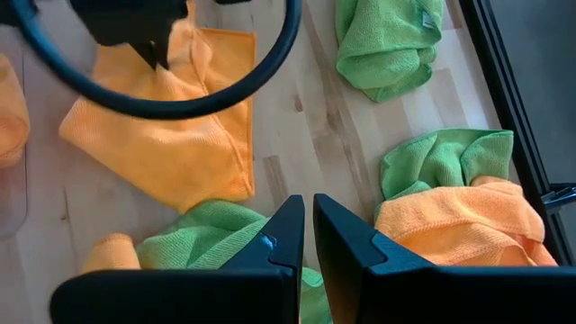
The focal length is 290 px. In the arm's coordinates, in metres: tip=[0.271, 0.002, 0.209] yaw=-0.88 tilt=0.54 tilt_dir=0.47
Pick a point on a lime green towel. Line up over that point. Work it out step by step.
Lime green towel: at (445, 157)
Spot straight below the gripper: (269, 209)
Gap right in the image ≈ 0.213 m
Gap up in the image ≈ 0.063 m
Image right, in the arm's axes = (cos(yaw), sin(yaw)) = (cos(-0.88), sin(-0.88)) = (0.637, -0.771)
Image up, in the arm's axes = (-sin(yaw), cos(yaw)) = (0.771, 0.637)
Move = gap right * image right + gap up * image up = 0.213 * (0.637, -0.771) + 0.063 * (0.771, 0.637) = (0.184, -0.124) m
New position = tip + move = (0.271, 0.002) + (0.184, -0.124) = (0.455, -0.122) m
Length of the move = sqrt(0.184^2 + (-0.124)^2) = 0.222 m
Lined up already (within 0.02 m)? 0.222 >= 0.02, so no
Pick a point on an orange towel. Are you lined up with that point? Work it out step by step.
Orange towel: at (472, 225)
Spot straight below the gripper: (269, 209)
Gap right in the image ≈ 0.193 m
Gap up in the image ≈ -0.014 m
Image right, in the arm's axes = (cos(yaw), sin(yaw)) = (cos(-0.88), sin(-0.88)) = (0.637, -0.771)
Image up, in the arm's axes = (-sin(yaw), cos(yaw)) = (0.771, 0.637)
Move = gap right * image right + gap up * image up = 0.193 * (0.637, -0.771) + (-0.014) * (0.771, 0.637) = (0.112, -0.158) m
New position = tip + move = (0.271, 0.002) + (0.112, -0.158) = (0.383, -0.156) m
Length of the move = sqrt(0.112^2 + (-0.158)^2) = 0.194 m
Lined up (within 0.02 m)? 0.194 >= 0.02, so no
